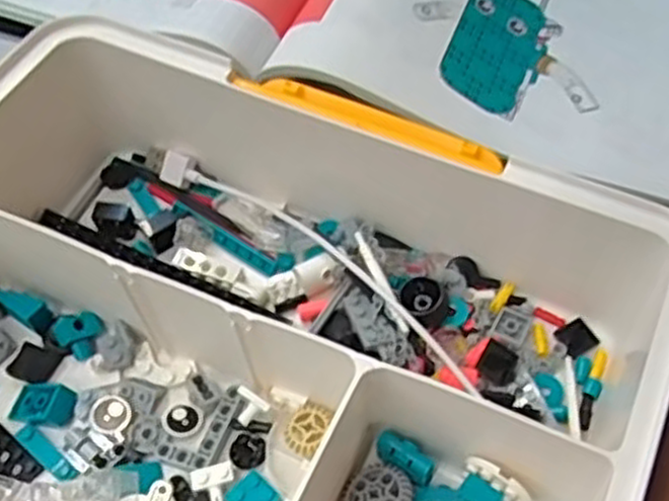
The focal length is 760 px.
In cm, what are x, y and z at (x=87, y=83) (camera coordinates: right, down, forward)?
(-11.2, -7.7, 37.9)

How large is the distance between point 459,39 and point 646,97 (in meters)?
0.117

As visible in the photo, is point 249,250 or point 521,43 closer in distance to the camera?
point 249,250

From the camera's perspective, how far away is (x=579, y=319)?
0.340 meters

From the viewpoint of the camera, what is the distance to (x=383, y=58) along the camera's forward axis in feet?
1.442

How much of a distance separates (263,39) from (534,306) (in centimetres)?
22.6

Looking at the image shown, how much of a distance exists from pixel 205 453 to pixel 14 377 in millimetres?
93

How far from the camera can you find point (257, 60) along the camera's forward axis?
1.469 feet

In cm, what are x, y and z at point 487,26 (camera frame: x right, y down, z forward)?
(9.5, -13.7, 47.0)

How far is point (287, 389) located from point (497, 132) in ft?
0.656

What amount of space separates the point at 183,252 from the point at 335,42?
0.155 meters

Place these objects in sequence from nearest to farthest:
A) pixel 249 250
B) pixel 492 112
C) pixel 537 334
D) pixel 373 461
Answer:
pixel 373 461
pixel 537 334
pixel 249 250
pixel 492 112

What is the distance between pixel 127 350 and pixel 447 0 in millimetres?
282

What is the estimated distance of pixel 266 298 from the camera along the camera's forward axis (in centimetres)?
35.6

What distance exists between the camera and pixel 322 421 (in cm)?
30.7

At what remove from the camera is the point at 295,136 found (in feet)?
1.138

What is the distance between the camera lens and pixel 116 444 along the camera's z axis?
1.042ft

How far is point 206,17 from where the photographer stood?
0.459 m

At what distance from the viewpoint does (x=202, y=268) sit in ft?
1.194

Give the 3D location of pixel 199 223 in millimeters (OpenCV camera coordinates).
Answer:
(-63, -12, 378)

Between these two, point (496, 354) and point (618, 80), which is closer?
point (496, 354)

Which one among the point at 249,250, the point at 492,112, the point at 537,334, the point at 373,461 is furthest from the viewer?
the point at 492,112

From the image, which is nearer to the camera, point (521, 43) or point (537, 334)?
point (537, 334)
